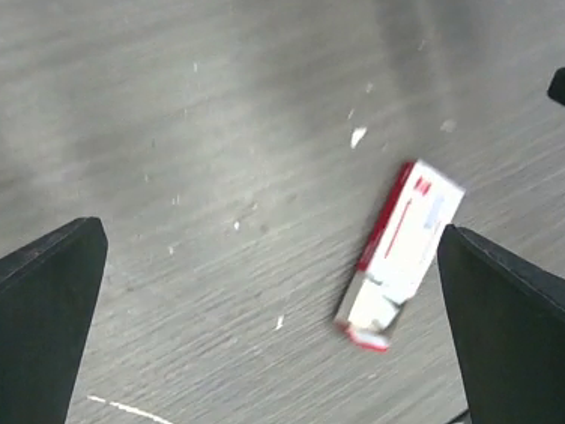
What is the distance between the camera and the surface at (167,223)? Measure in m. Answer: 0.275
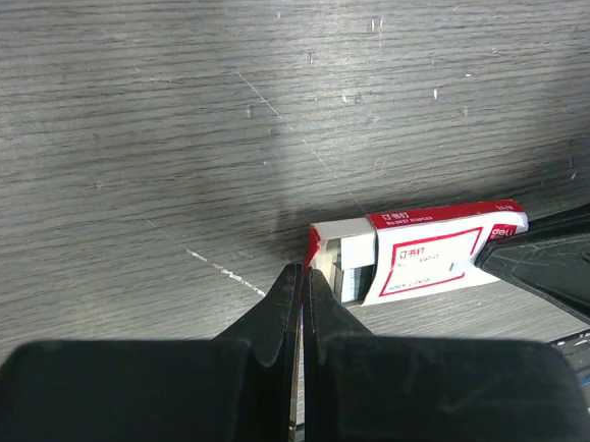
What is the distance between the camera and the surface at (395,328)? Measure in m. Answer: 0.199
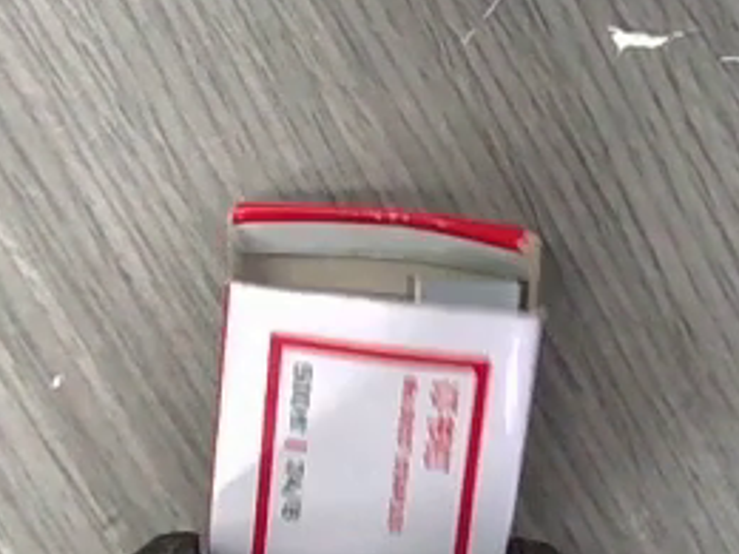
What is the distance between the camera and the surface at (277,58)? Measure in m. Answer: 0.150
